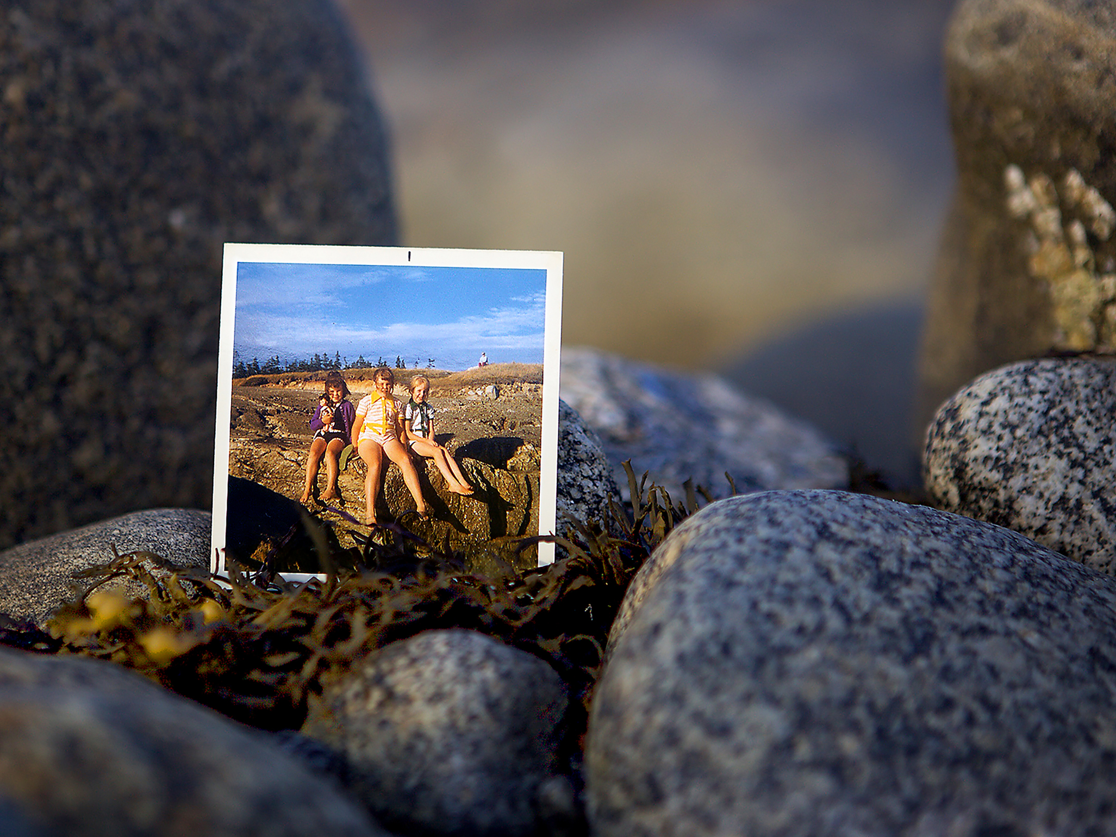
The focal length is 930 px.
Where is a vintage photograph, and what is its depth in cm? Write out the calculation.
Position in the image: (385, 403)
Endpoints: (217, 438), (556, 367)
Apparent size = sqrt((556 - 217)^2 + (438 - 367)^2) = 346 px
Actual size ≈ 9.1 cm
Depth = focal length * actual size / apparent size = 930 * 9.1 / 346 = 24.5 cm
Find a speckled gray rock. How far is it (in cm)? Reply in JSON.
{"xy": [51, 571], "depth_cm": 25.9}
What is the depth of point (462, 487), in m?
0.24
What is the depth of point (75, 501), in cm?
33.7
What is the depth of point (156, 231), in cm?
35.2
